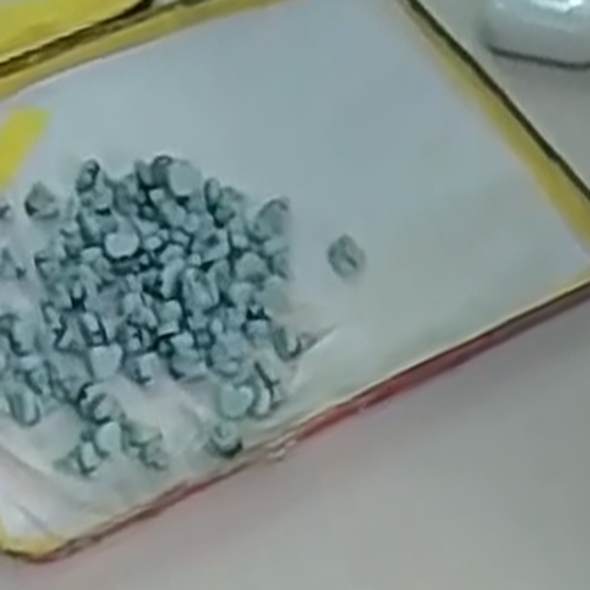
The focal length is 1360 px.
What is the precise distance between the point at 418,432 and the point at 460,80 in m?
0.16

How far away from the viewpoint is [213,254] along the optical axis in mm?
489

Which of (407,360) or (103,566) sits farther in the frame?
(407,360)

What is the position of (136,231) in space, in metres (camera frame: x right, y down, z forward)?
(-0.058, -0.023, 0.496)

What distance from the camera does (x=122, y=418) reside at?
448 mm

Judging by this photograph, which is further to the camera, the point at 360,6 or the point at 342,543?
the point at 360,6

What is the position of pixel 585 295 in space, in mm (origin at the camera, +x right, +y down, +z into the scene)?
(104, 0, 483)

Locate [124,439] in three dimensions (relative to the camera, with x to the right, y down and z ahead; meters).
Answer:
(-0.056, 0.047, 0.444)

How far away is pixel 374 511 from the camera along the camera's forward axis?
43.6 centimetres

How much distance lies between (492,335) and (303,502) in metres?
0.09

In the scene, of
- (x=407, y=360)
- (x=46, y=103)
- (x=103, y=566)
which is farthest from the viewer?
(x=46, y=103)

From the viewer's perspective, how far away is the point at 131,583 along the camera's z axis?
0.42 m

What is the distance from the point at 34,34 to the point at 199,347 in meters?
0.17

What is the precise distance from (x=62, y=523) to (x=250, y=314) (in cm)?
9.9

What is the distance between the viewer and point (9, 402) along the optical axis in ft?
1.50

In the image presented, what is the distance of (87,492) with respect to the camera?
0.44m

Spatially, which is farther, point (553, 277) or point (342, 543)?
point (553, 277)

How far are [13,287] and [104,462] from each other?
3.28 inches

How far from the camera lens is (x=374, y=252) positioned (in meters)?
0.50

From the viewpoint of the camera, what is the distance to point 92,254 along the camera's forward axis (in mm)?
487

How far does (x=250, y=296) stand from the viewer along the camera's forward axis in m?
0.48

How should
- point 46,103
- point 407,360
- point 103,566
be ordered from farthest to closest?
1. point 46,103
2. point 407,360
3. point 103,566

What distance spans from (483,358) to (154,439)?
0.12 m
